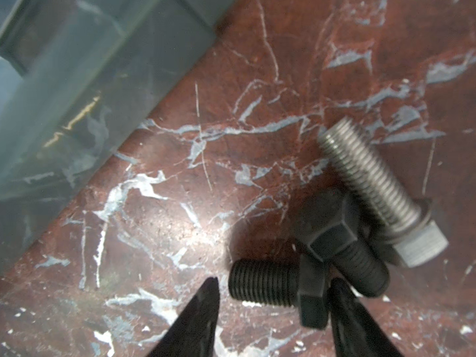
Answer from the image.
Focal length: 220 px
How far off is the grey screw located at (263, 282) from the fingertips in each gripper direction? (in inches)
left 0.1 in, then up 0.2 in, then back 0.0 in
